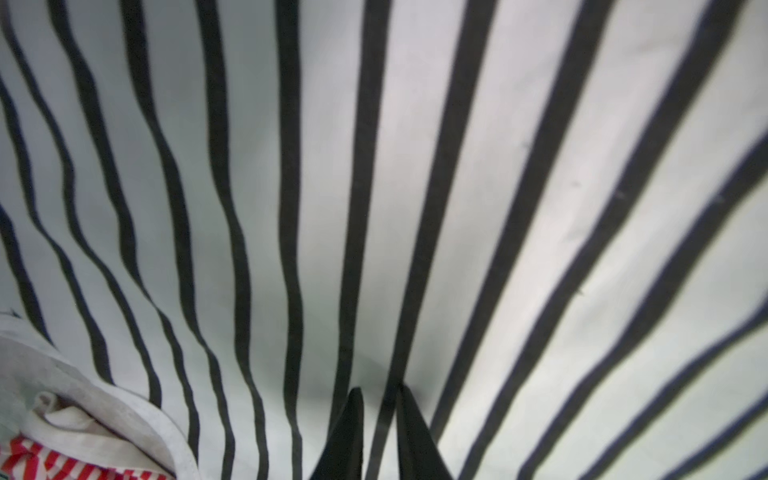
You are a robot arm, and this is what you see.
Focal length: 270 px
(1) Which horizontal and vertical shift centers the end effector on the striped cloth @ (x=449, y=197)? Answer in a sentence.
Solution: Move 1.7cm right and 6.8cm up.
